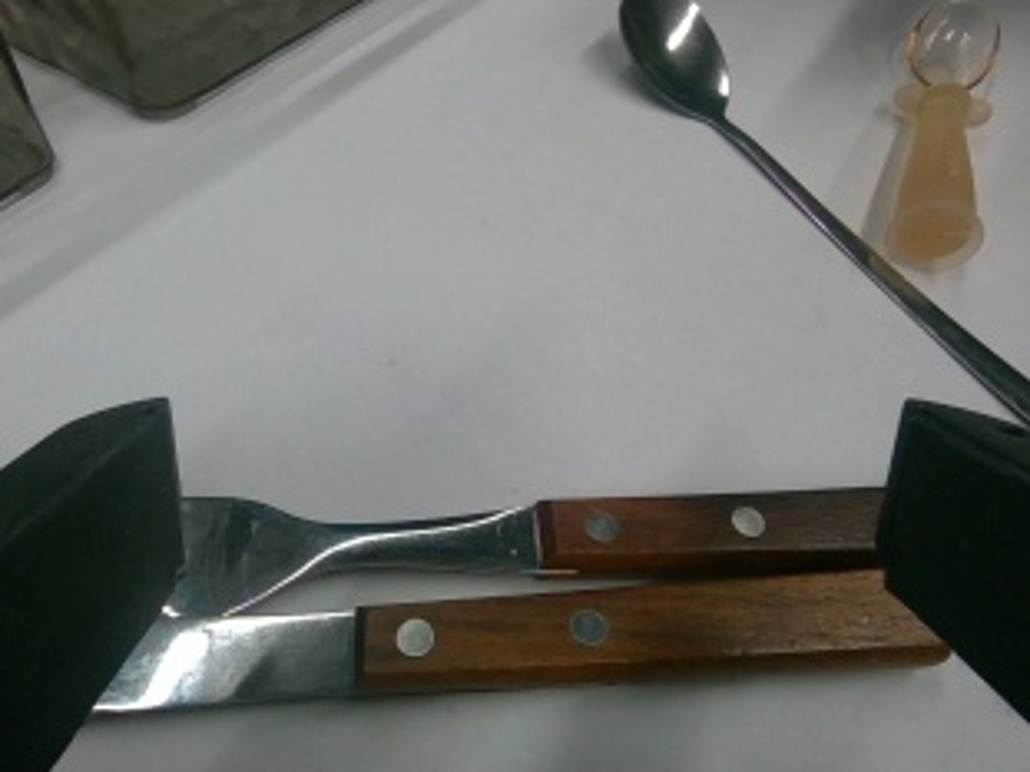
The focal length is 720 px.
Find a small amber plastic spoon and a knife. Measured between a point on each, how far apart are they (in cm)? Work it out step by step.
Small amber plastic spoon: pixel (952, 38), depth ≈ 26.9 cm
Knife: pixel (640, 631), depth ≈ 11.4 cm
Difference across the image ≈ 22.9 cm
Depth difference = 26.9 - 11.4 = 15.5 cm
Straight-line distance = √(difference across the image² + depth difference²) = √(22.9² + 15.5²) = 27.7 cm
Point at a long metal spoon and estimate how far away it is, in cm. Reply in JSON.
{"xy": [667, 31], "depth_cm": 22.1}
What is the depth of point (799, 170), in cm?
21.1
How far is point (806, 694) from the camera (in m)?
0.12
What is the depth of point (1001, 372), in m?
0.17
